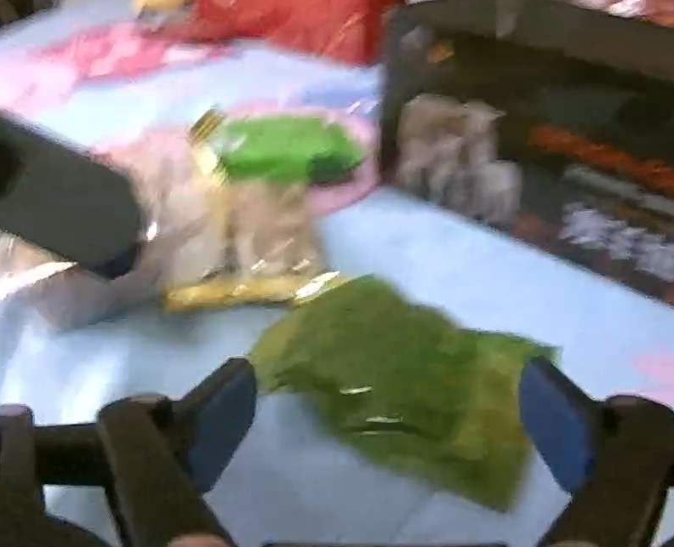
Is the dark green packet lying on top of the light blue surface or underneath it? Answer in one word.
On
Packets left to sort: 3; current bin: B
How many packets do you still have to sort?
3 packets
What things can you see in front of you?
I can see a dark green packet, a bright green packet, a clear package with gold edges, a black box with printing on it, and some red packaging on a light blue surface.
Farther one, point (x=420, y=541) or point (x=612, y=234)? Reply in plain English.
Comparing point (x=612, y=234) and point (x=420, y=541), the more distant object is point (x=612, y=234).
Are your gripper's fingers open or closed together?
Open, spread apart
